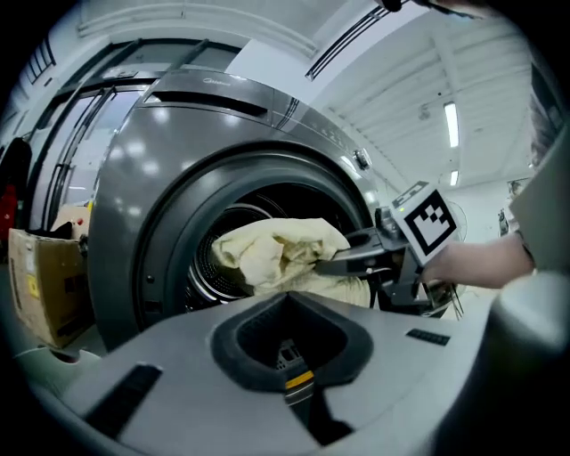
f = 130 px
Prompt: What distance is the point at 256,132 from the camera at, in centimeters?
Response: 15.6 cm

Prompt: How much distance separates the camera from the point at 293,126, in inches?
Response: 7.5 in

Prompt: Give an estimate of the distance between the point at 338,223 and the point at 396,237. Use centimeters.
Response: 17.7 cm

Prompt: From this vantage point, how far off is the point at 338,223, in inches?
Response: 12.0 in

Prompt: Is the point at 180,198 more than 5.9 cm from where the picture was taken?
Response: yes

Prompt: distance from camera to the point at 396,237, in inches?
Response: 5.1 in

